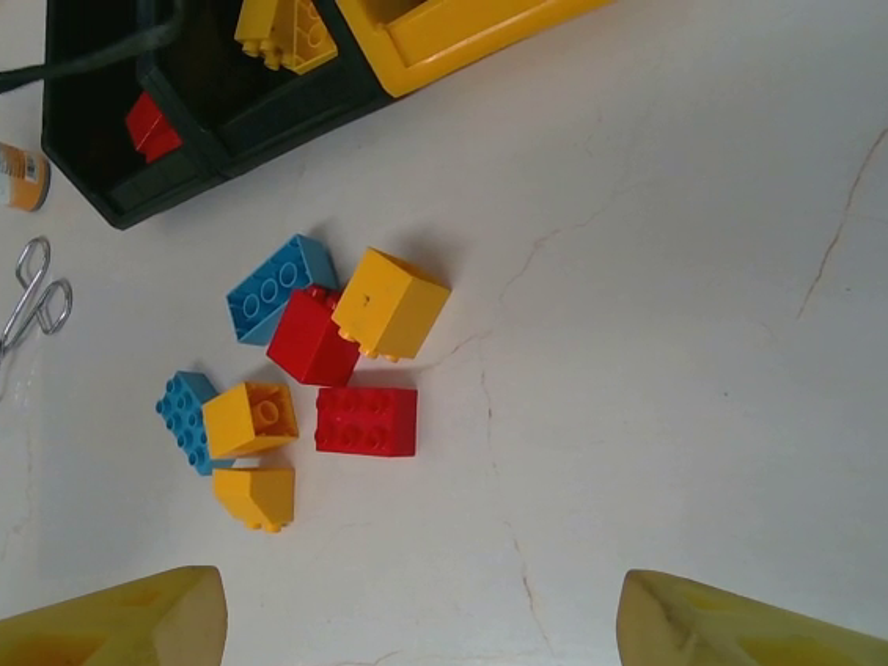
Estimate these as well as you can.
Question: If pixels are streamed from the bottom row upward, does the blue lego @ x=302, y=263 arrive after the red lego @ x=362, y=420?
(1) yes (2) no
Answer: 1

Question: In a top-to-bottom list of what's in the photo, would the blue lego @ x=302, y=263 be placed ahead of the red lego @ x=362, y=420?
(1) no (2) yes
Answer: 2

Question: Suppose a grasp at the current spot misses the blue lego @ x=302, y=263. Seen from the camera, which side of the blue lego @ x=302, y=263 did the empty grasp land on, right or left?
(1) right (2) left
Answer: 1

